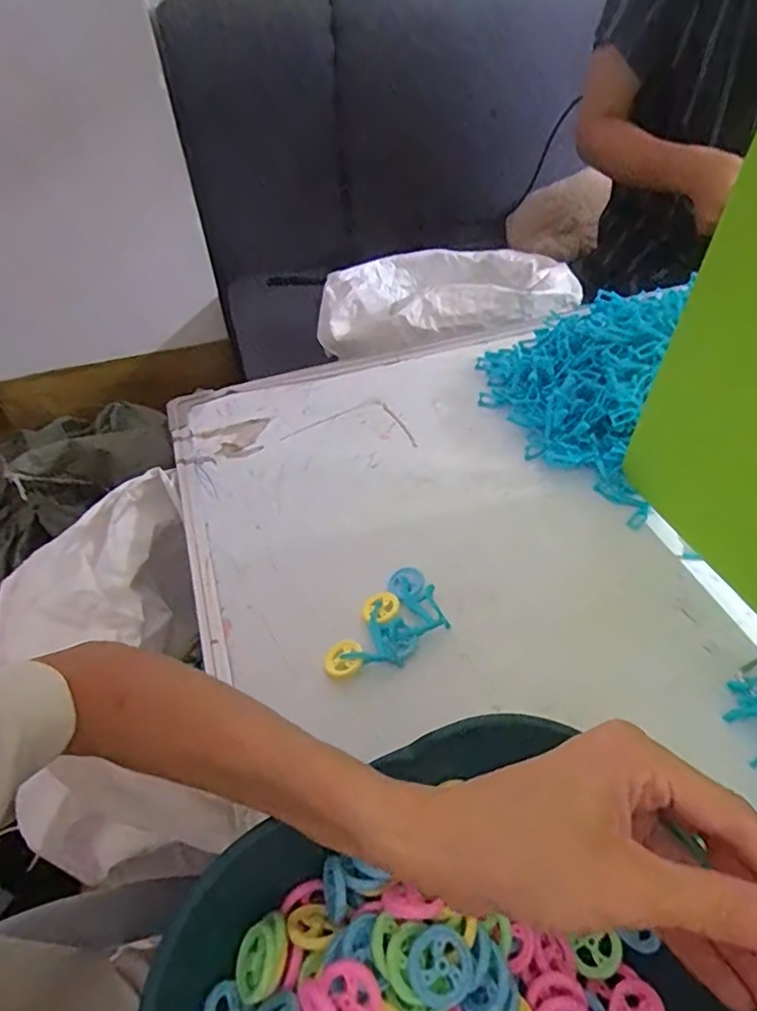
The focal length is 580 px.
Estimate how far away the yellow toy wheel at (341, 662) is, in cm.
42.3
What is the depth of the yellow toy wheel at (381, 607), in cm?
44.9
